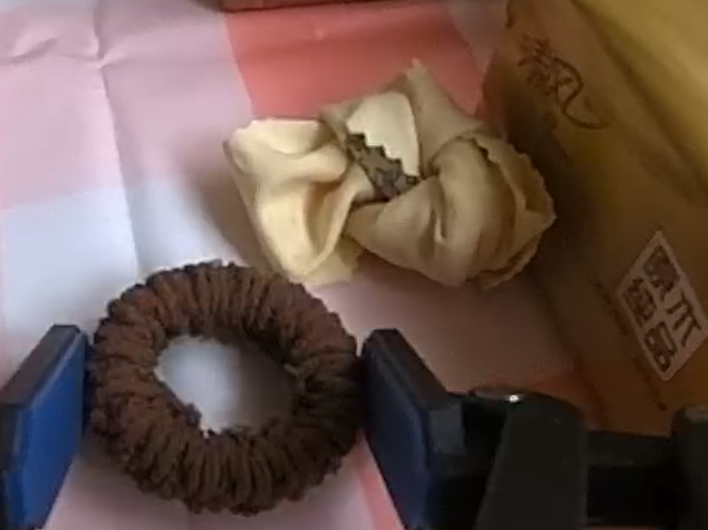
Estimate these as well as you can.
(1) Would a rightward swipe starting at the brown scrunchie at (241, 469), as seen by the camera, head toward the cream scrunchie at (401, 176)?
Solution: Yes
(2) Suppose the robot spins its wrist half a turn around the camera's viewing axis. Would the brown scrunchie at (241, 469) then appear right or left of the cream scrunchie at (401, 176)?
Solution: Right
(3) Treated as a south-up map, would the cream scrunchie at (401, 176) lie to the south of the brown scrunchie at (241, 469)?
Solution: Yes
